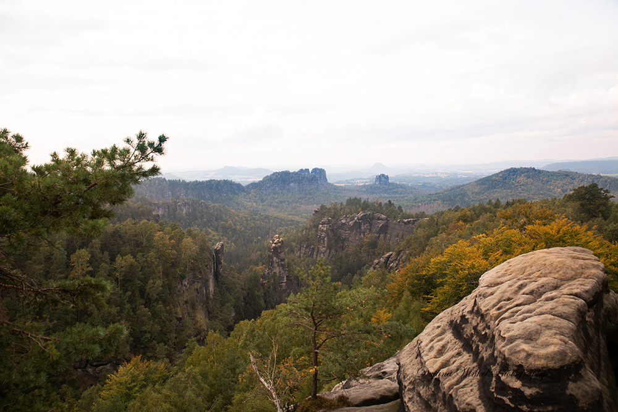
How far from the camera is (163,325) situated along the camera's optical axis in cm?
4281

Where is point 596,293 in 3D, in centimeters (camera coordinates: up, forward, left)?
(-234, 690, -766)

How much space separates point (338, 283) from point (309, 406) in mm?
5673

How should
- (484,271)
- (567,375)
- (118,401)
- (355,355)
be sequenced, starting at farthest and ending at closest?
(118,401) → (484,271) → (355,355) → (567,375)

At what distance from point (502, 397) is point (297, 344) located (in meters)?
19.5

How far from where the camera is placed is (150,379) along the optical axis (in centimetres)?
2902

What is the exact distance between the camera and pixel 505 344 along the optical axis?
20.6 feet

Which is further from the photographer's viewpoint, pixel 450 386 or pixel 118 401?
pixel 118 401

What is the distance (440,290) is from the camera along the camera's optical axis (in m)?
20.2

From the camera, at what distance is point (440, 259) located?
23.0 meters

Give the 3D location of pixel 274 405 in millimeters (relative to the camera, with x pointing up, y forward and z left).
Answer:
(-11296, 14672, 1976)

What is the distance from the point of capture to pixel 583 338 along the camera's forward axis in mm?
6008

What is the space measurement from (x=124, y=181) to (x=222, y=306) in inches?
2497

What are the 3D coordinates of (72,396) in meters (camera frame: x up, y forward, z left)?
(-20.12, 27.41, 24.99)

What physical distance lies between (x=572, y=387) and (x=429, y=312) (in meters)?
19.4

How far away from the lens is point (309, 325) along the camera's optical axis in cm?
1202

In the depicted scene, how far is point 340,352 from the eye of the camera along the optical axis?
37.1ft

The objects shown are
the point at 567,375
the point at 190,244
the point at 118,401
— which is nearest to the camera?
the point at 567,375

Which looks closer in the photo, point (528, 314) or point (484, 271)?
point (528, 314)

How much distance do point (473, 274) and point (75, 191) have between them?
21.9 m

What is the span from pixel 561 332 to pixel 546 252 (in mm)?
4362

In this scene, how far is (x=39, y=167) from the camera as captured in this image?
774 centimetres

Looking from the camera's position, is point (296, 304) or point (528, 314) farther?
point (296, 304)
